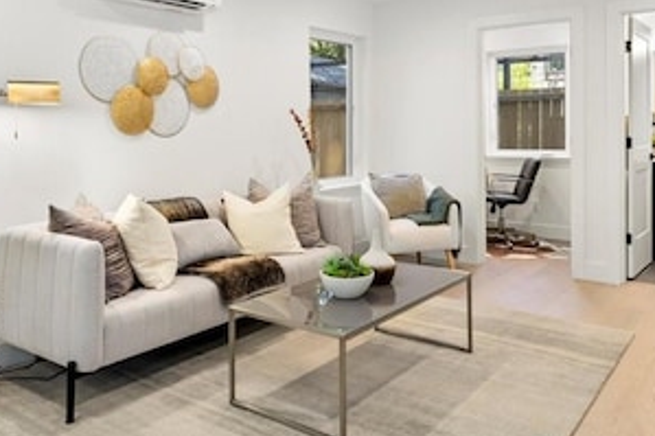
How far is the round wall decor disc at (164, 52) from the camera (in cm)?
397.5
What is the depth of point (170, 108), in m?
3.998
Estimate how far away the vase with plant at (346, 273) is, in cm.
282.2
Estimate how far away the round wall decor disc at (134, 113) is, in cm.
371.1
